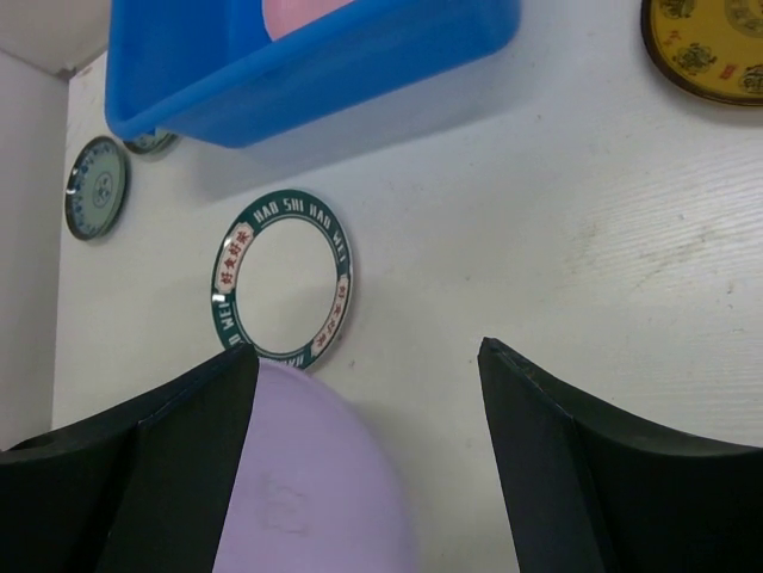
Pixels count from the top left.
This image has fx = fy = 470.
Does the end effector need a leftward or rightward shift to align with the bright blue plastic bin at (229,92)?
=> left
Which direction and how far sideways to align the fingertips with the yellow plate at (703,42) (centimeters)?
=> right 20.7 cm
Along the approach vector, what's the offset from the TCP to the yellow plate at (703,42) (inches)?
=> about 8.8 in
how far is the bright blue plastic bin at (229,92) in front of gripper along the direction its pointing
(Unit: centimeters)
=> about 26.9 cm
